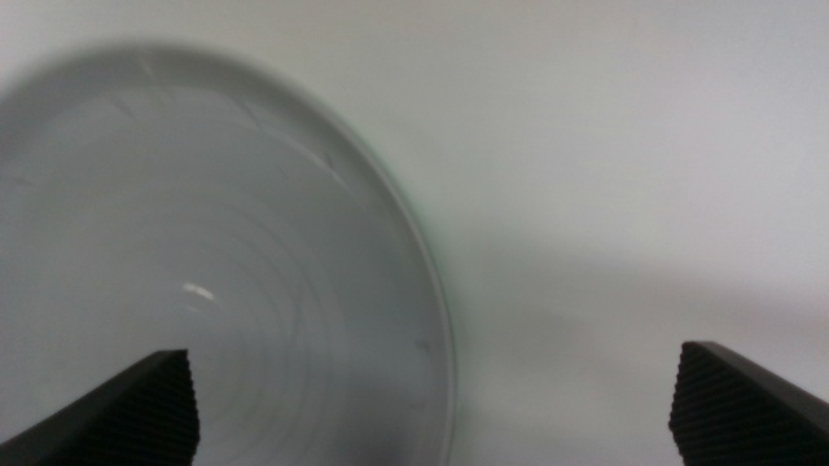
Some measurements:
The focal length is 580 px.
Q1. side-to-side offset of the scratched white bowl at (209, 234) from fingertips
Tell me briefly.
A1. Approximately 2.7 in left.

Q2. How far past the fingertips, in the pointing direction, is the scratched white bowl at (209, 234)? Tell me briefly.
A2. Around 2.5 in to go.

